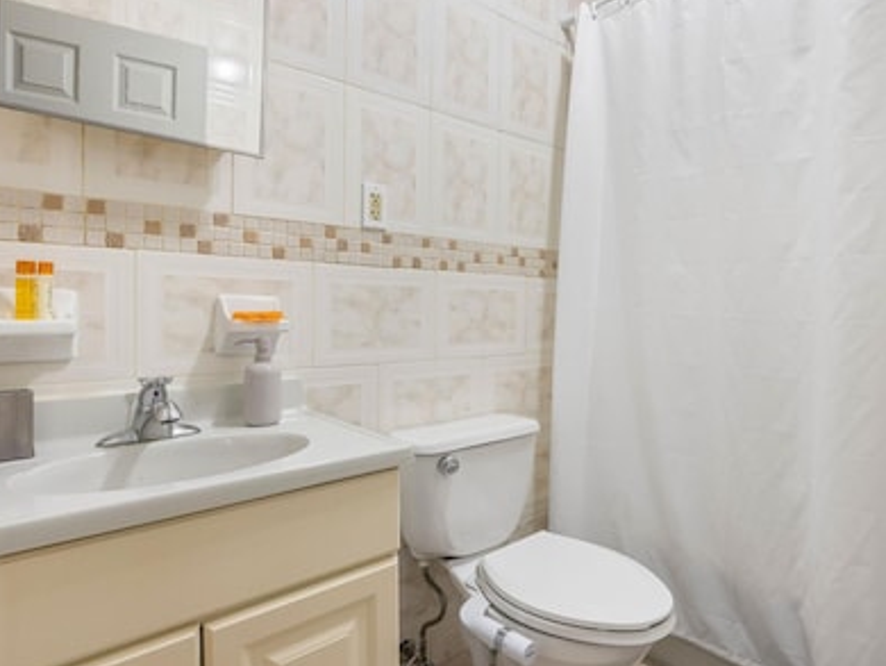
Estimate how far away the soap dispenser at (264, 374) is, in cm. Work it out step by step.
Endpoints: (262, 335), (262, 427)
True size ≈ 17.0 cm
Apparent size = 427 - 335 = 92 px
Focal length ≈ 600 px
Depth = focal length * true size / apparent size = 600 * 17.0 / 92 = 110.9 cm
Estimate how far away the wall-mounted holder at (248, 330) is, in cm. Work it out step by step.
Endpoints: (211, 324), (288, 324)
True size ≈ 14.6 cm
Apparent size = 288 - 211 = 77 px
Depth = focal length * true size / apparent size = 600 * 14.6 / 77 = 113.8 cm
